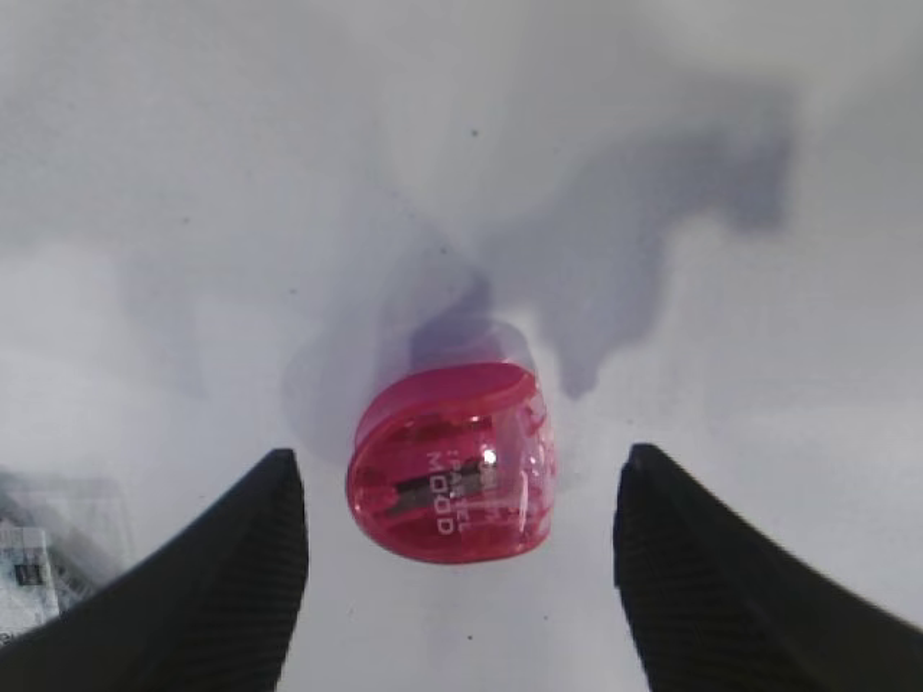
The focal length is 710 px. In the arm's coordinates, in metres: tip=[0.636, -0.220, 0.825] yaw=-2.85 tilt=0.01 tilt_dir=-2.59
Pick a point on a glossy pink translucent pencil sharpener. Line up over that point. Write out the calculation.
Glossy pink translucent pencil sharpener: pixel (450, 467)
Where the gripper would land: (455, 429)
Error right in the picture ≈ -0.001 m
Error up in the picture ≈ -0.008 m
Picture right, in the arm's axes = (cos(yaw), sin(yaw)) = (cos(-2.85), sin(-2.85)) = (-0.958, -0.287)
Picture up, in the arm's axes = (-sin(yaw), cos(yaw)) = (0.287, -0.958)
Move = error right × picture right + error up × picture up = -0.001 × (-0.958, -0.287) + (-0.008) × (0.287, -0.958) = (-0.001, 0.008) m
Goal = tip + move = (0.636, -0.220) + (-0.001, 0.008) = (0.635, -0.212) m
Distance to move = √((-0.001)² + 0.008²) = 0.008 m
Already lined up (within 0.02 m)? 0.008 < 0.02, so yes
